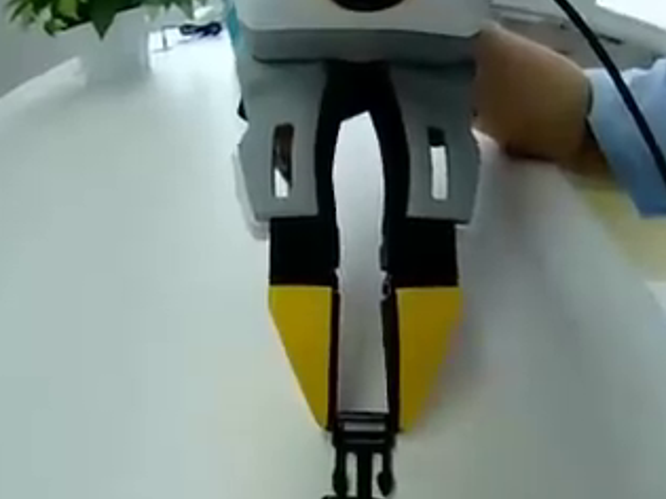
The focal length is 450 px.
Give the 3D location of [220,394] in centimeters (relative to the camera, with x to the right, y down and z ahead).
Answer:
(-4.4, 5.5, 16.3)

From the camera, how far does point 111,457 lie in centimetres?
13.8

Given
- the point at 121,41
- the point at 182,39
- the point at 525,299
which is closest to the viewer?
the point at 525,299

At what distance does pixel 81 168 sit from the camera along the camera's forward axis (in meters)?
0.370

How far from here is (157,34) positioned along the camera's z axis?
3.622ft

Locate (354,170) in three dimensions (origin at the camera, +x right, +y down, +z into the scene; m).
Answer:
(0.015, -0.057, 0.316)

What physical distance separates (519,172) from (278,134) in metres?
0.235

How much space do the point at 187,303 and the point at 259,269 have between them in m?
0.040

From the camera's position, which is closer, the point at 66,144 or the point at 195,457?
the point at 195,457

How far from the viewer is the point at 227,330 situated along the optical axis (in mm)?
190

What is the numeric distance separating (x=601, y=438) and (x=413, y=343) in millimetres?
86

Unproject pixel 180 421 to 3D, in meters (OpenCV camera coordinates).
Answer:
(-0.058, 0.063, 0.152)

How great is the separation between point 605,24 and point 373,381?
1.735 meters

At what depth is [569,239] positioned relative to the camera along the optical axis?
0.245 m

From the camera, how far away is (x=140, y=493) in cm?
12.7

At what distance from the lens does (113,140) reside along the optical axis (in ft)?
1.380

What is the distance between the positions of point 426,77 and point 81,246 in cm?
23.1

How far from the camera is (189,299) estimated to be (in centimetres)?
20.9

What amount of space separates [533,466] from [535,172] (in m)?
0.249

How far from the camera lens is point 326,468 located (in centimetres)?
13.6

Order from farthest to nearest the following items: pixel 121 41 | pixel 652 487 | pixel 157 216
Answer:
1. pixel 121 41
2. pixel 157 216
3. pixel 652 487

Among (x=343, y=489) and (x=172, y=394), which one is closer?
(x=343, y=489)

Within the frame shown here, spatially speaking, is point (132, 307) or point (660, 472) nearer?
point (660, 472)
